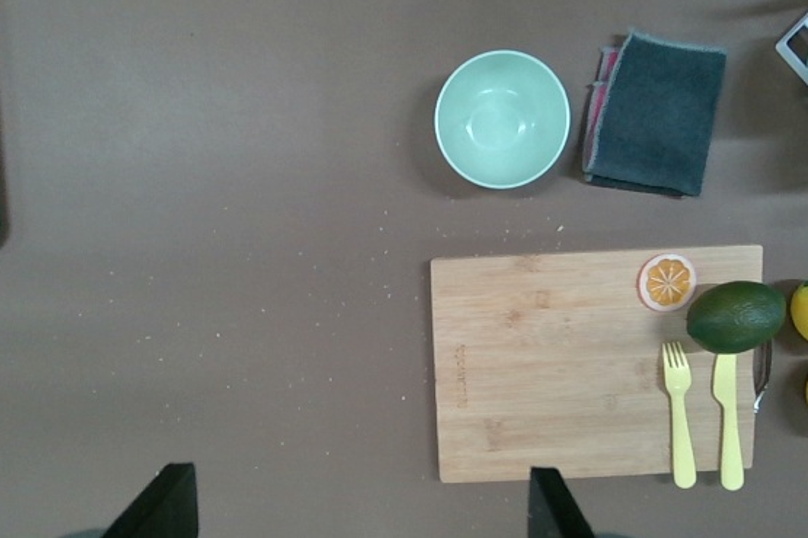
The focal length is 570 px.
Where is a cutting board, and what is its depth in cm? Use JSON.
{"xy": [549, 375], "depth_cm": 57.2}
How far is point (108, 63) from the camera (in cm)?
55.0
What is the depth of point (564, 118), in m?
0.498
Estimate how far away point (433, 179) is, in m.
0.561
